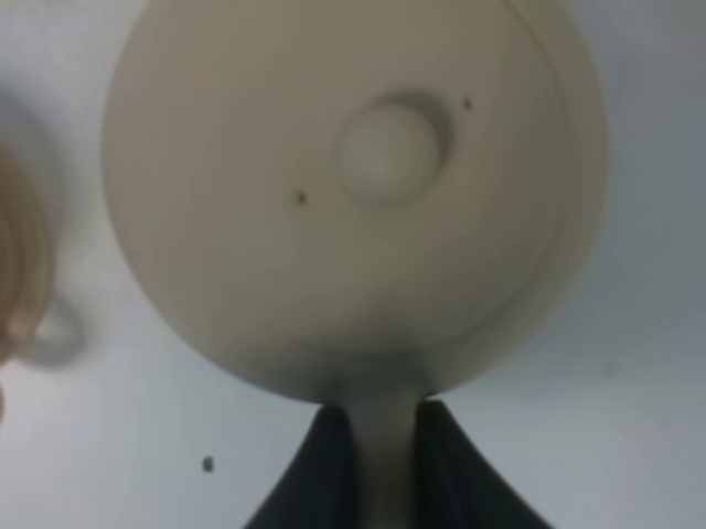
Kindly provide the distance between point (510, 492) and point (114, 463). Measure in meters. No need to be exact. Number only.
0.13
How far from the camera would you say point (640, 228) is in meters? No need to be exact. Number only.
0.18
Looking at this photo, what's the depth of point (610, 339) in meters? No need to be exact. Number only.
0.19
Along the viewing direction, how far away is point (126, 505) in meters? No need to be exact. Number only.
0.18
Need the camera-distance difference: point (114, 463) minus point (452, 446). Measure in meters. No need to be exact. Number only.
0.08
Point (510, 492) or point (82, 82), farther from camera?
point (82, 82)
